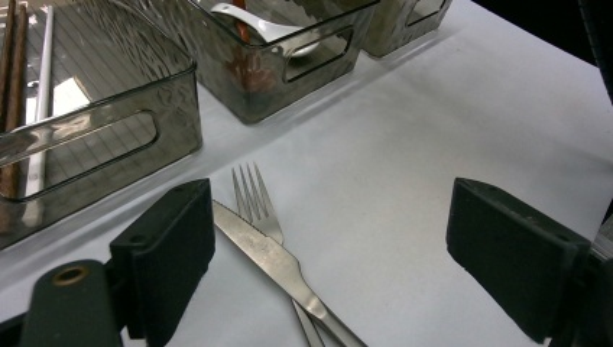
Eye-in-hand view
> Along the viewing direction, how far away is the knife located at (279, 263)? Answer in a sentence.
The knife located at (279, 263) appears at a camera distance of 20.3 centimeters.
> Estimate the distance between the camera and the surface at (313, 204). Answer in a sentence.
Measured from the camera, the surface at (313, 204) is 23.6 centimeters away.
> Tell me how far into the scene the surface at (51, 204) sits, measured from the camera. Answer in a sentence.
The camera is separated from the surface at (51, 204) by 18.1 centimeters.
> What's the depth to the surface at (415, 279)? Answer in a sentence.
In this image, the depth of the surface at (415, 279) is roughly 21.6 centimeters.
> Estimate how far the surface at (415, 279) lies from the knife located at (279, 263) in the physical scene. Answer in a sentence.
The straight-line distance between the knife located at (279, 263) and the surface at (415, 279) is 9.5 centimeters.
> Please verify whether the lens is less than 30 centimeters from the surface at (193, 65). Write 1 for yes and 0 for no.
1
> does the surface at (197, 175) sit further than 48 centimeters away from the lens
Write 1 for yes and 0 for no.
0
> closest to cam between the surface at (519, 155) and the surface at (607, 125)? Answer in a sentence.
The nearer to the camera, of the surface at (519, 155) and the surface at (607, 125), is the surface at (519, 155).
